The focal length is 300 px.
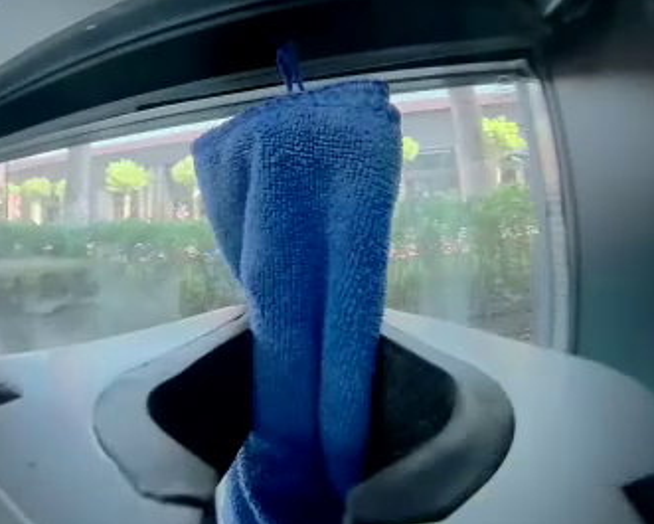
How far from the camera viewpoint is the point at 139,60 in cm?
11.0

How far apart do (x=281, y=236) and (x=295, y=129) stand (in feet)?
0.092

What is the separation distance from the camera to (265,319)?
83 mm

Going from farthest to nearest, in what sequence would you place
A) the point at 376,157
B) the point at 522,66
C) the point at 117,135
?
the point at 117,135
the point at 522,66
the point at 376,157

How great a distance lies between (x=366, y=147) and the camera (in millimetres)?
71

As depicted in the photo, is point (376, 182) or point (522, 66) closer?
point (376, 182)

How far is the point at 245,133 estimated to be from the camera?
7.4 cm

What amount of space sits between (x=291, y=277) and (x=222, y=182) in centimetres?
3.5

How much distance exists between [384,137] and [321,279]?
4.1cm

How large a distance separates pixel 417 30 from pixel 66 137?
0.244 meters

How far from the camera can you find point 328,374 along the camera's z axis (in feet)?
0.279

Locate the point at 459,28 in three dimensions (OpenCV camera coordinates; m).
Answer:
(0.063, -0.099, 0.100)

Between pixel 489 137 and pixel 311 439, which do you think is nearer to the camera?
pixel 311 439

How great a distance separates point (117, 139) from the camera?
0.174 metres

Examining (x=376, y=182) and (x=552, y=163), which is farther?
(x=552, y=163)

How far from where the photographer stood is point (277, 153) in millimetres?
72

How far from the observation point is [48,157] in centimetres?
18.5

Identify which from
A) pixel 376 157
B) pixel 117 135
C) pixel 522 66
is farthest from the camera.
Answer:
pixel 117 135

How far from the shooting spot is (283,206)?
0.076m

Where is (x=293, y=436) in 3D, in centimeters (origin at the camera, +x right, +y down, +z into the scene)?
(-0.9, 5.4, 9.2)

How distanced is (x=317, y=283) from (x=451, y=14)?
0.409 ft

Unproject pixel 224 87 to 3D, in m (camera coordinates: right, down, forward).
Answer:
(-0.052, -0.085, 0.126)

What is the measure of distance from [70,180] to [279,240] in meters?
0.232
